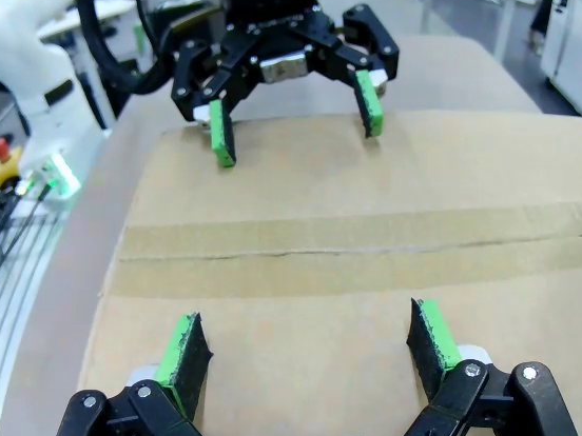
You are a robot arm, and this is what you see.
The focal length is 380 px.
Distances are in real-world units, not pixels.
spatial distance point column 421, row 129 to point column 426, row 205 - 8 centimeters
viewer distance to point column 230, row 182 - 23 centimeters
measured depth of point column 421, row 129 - 25 centimeters
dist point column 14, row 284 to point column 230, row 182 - 58 centimeters
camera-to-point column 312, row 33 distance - 26 centimeters
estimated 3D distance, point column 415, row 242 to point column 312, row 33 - 17 centimeters
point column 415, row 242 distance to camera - 19 centimeters
